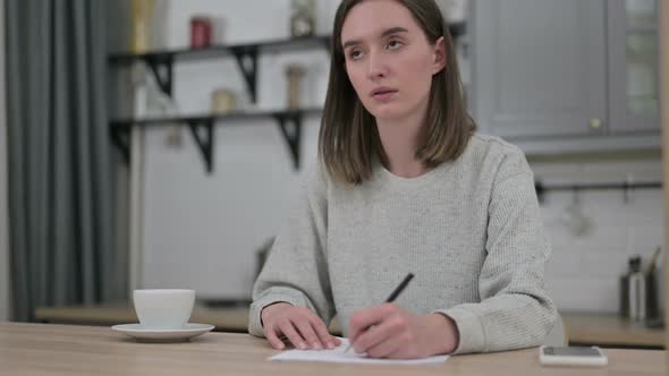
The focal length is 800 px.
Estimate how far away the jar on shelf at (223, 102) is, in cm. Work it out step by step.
Edge pixels: (211, 101), (236, 101)
True size: about 10.8 cm
Apparent size = 236 - 211 = 25 px
Depth = focal length * true size / apparent size = 800 * 10.8 / 25 = 345.6 cm
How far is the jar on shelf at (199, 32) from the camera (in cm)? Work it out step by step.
Edge pixels: (200, 16), (200, 48)
True size: about 13.7 cm
Apparent size = 48 - 16 = 32 px
Depth = focal length * true size / apparent size = 800 * 13.7 / 32 = 342.5 cm
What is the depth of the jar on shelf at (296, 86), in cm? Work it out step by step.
Edge pixels: (295, 63), (295, 108)
True size: about 18.6 cm
Apparent size = 108 - 63 = 45 px
Depth = focal length * true size / apparent size = 800 * 18.6 / 45 = 330.7 cm
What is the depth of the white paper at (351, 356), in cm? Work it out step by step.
Edge pixels: (279, 352), (449, 357)
True size: about 23.2 cm
Apparent size = sqrt((449 - 279)^2 + (357 - 352)^2) = 170 px
Depth = focal length * true size / apparent size = 800 * 23.2 / 170 = 109.2 cm
